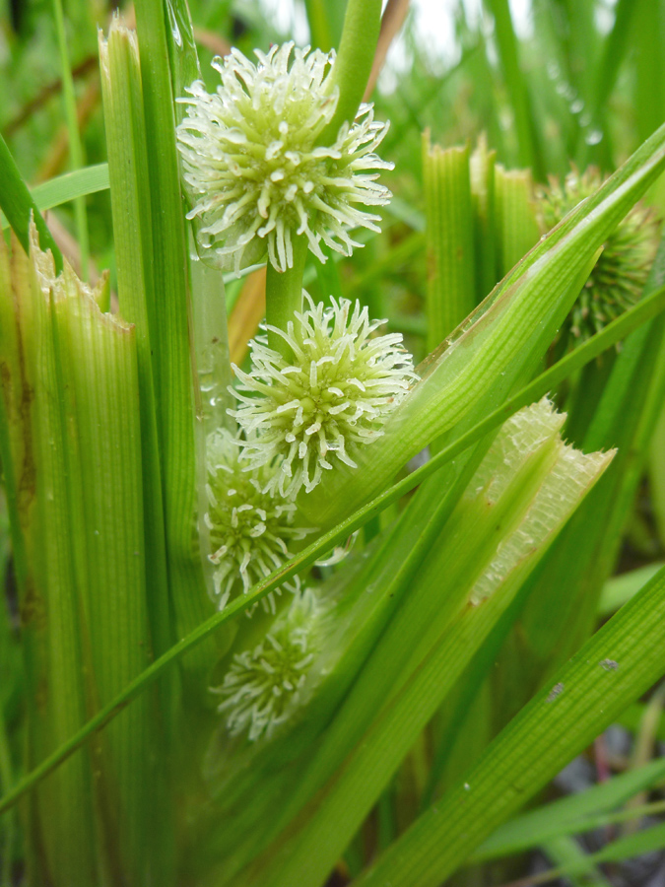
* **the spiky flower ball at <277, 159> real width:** 0.8 in.
